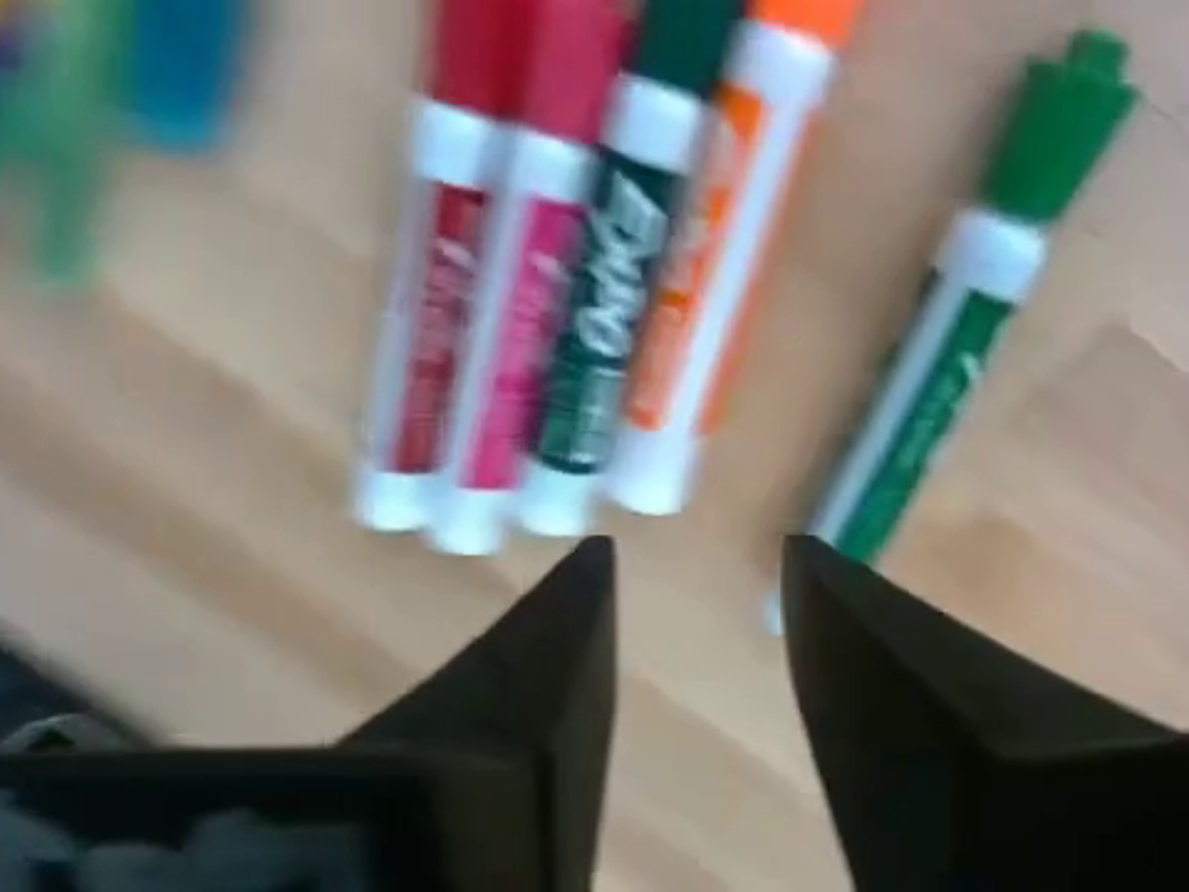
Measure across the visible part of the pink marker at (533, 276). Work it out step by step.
Physical size ≈ 1.5 cm
Endpoints: (483, 266), (563, 283)
Size in the image = √((563 − 483)² + (283 − 266)²) = 82 px
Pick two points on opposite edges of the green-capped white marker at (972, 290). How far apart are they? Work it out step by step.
Physical size ≈ 1.6 cm
Endpoints: (931, 268), (1012, 312)
Size in the image = √((1012 − 931)² + (312 − 268)²) = 92 px
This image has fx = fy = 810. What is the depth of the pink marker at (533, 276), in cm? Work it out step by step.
Distance from the camera = focal length × physical size ÷ size in the image = 810 × 1.5 ÷ 82 = 14.8 cm
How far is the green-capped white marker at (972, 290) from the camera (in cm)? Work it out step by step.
Distance from the camera = focal length × physical size ÷ size in the image = 810 × 1.6 ÷ 92 = 14.1 cm
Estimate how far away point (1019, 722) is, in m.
0.062
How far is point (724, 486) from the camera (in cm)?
17.8
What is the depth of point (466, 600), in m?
0.207
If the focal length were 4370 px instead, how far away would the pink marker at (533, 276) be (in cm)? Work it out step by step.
Distance from the camera = focal length × physical size ÷ size in the image = 4370 × 1.5 ÷ 82 = 79.9 cm
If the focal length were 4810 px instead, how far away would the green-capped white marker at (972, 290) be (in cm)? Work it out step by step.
Distance from the camera = focal length × physical size ÷ size in the image = 4810 × 1.6 ÷ 92 = 83.7 cm
